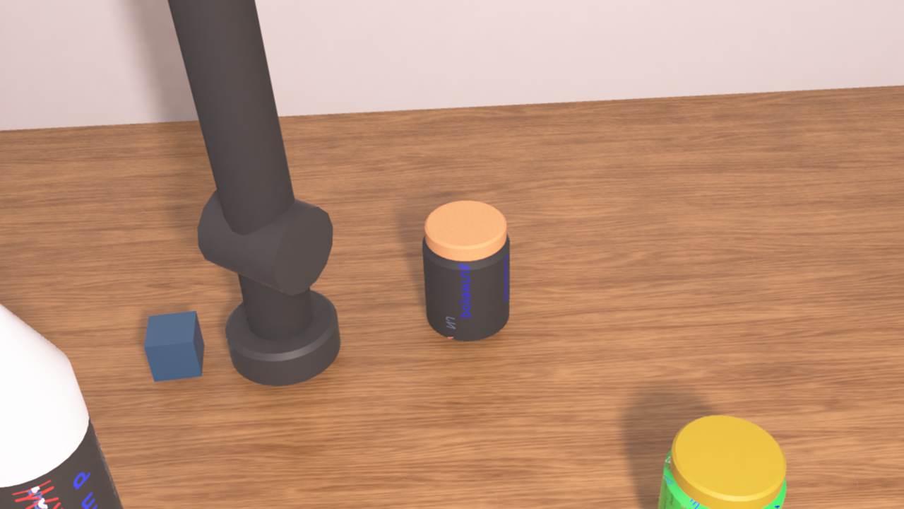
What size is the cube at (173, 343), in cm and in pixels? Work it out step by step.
Physical size ≈ 5.3 cm
Edges: (170, 313), (178, 378)
Size in the image = √((178 − 170)² + (378 − 313)²) = 65 px
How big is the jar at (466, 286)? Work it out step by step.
Physical size ≈ 11.4 cm
Edges: (466, 201), (466, 341)
Size in the image = 341 − 201 = 140 px
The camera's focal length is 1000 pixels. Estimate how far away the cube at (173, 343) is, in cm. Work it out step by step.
Depth = focal length × physical size / size in the image = 1000 × 5.3 / 65 = 81.5 cm
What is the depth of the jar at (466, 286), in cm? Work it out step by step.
Depth = focal length × physical size / size in the image = 1000 × 11.4 / 140 = 81.4 cm
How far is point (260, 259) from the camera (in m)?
0.722
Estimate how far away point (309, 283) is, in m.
0.762
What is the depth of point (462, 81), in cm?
112.4
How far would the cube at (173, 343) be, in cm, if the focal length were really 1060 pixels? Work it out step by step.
Depth = focal length × physical size / size in the image = 1060 × 5.3 / 65 = 86.4 cm
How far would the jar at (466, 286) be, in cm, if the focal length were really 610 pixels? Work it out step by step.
Depth = focal length × physical size / size in the image = 610 × 11.4 / 140 = 49.7 cm
